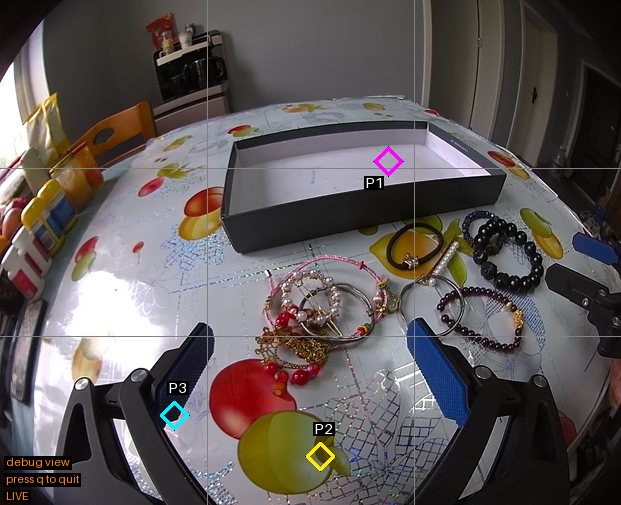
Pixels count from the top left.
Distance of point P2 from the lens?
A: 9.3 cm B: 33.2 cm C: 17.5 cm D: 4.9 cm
A
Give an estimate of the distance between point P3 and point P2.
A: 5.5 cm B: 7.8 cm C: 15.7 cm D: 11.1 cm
B
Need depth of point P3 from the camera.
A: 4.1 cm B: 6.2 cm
B
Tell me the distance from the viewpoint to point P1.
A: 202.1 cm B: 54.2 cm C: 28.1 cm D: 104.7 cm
C
